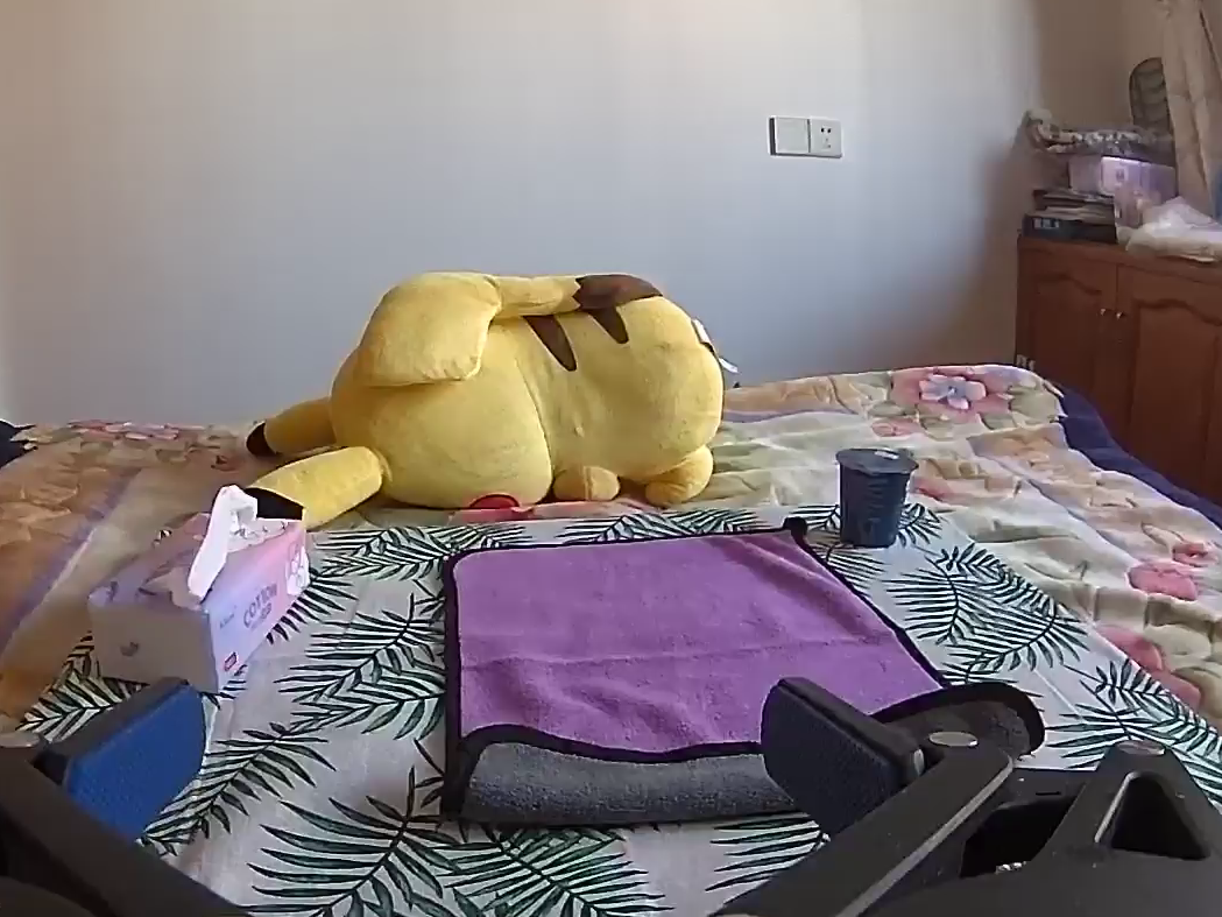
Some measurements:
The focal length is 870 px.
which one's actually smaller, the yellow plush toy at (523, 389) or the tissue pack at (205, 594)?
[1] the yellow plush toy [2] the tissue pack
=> 2
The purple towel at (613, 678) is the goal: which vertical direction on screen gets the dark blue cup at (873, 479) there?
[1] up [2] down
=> 2
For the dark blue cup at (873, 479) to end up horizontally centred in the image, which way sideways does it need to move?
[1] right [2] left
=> 2
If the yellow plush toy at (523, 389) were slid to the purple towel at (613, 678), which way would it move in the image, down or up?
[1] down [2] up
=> 1
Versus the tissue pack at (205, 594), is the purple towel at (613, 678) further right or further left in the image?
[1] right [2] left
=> 1
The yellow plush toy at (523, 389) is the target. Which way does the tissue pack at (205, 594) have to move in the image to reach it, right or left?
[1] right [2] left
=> 1
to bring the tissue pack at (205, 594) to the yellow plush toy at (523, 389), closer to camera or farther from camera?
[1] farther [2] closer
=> 1
